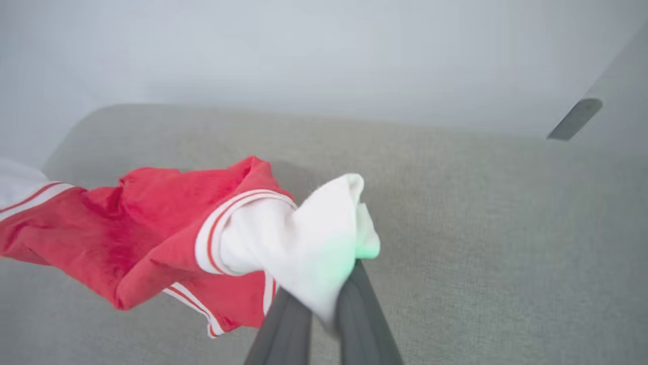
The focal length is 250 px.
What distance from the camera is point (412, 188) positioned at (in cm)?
29.9

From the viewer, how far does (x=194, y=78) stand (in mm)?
599

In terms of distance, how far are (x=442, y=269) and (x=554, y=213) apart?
0.141 meters

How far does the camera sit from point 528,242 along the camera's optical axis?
0.829ft

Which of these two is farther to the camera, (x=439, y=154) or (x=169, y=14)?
(x=169, y=14)

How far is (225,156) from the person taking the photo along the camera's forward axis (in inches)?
14.69

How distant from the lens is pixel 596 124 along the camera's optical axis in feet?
1.568

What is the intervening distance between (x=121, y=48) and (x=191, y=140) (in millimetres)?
396

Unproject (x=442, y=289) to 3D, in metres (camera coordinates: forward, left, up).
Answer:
(0.242, -0.114, -0.103)

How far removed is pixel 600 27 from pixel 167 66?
30.78 inches

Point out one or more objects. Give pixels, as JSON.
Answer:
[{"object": "dark bar", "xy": [575, 119]}]

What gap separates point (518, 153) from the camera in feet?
1.015

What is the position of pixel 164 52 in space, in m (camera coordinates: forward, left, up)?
(0.549, 0.355, 0.289)

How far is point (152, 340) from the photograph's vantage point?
267 mm

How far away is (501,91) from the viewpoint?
412 millimetres

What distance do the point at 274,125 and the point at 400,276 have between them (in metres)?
0.278

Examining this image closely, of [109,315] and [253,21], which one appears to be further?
[253,21]

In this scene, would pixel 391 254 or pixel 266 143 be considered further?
pixel 266 143
